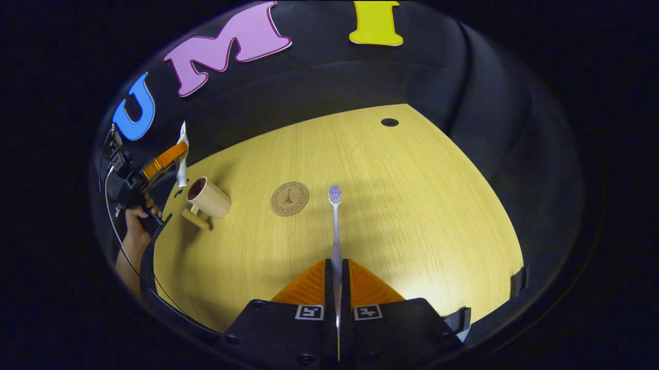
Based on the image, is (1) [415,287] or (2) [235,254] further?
(2) [235,254]

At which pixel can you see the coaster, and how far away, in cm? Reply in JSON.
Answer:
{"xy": [290, 198], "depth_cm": 35.3}

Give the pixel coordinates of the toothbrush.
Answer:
(336,226)

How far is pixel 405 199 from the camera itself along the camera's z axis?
294 millimetres

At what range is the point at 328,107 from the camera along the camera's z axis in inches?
19.47

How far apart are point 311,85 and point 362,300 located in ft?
1.783

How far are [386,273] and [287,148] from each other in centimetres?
44.6

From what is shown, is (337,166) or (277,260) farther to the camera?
(337,166)

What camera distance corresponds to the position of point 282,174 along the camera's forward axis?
0.406 meters

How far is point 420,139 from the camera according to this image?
38.7 cm

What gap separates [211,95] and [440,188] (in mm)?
666

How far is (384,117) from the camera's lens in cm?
48.2

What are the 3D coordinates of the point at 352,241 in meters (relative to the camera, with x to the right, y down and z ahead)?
(0.038, 0.099, 0.267)

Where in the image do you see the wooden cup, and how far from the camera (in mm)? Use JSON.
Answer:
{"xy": [208, 199], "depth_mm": 304}

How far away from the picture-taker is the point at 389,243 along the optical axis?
0.817ft

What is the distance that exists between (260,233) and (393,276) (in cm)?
26.8

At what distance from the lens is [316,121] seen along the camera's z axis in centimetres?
54.0

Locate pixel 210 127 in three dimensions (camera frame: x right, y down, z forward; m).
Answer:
(-0.422, -0.250, 0.427)

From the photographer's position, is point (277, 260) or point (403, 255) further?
point (277, 260)

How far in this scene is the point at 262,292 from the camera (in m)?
0.230
